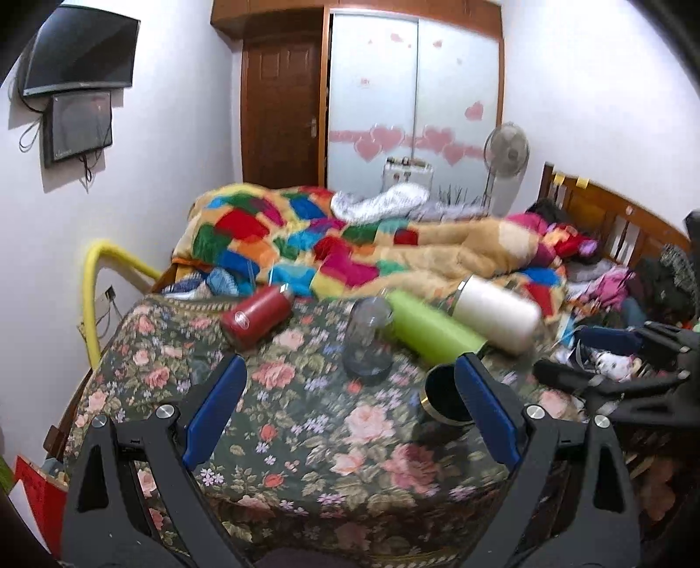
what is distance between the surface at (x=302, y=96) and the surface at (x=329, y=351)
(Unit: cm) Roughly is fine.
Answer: 273 cm.
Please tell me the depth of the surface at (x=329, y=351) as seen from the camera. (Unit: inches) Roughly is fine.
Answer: 15 in.
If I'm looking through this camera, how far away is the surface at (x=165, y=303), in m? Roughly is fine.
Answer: 0.57 m.
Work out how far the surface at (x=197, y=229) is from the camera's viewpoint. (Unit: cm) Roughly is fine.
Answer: 77 cm.
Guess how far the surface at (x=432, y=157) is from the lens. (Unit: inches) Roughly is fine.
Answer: 80 in.
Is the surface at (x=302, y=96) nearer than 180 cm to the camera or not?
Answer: Nope.
